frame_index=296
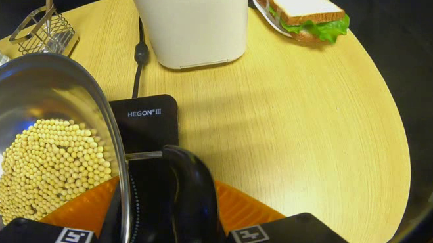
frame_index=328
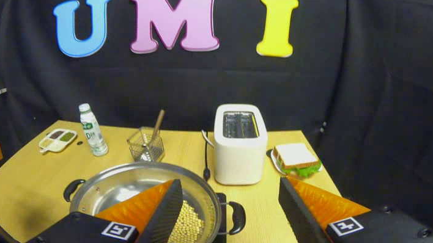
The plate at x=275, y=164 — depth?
About 556 millimetres.
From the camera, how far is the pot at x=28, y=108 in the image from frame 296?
Looks like 162 millimetres.
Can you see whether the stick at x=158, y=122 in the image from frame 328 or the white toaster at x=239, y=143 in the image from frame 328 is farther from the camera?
The stick lies farther out.
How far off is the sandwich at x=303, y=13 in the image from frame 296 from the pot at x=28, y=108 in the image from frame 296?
Just about 369 millimetres.
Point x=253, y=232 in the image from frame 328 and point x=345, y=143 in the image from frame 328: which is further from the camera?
Point x=345, y=143 in the image from frame 328 lies farther out.
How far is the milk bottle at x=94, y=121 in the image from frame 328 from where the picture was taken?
Somewhere near 554 millimetres.
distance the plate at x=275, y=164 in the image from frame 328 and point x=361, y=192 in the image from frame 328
Best guess: 661 millimetres.
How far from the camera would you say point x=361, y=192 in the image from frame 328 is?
Estimated at 744 millimetres.
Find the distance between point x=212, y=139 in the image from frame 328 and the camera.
It's 723 millimetres away.
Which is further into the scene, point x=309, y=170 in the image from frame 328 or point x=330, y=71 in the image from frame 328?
Point x=330, y=71 in the image from frame 328 is farther.
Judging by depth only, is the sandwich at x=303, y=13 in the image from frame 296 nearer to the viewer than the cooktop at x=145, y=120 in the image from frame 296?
No
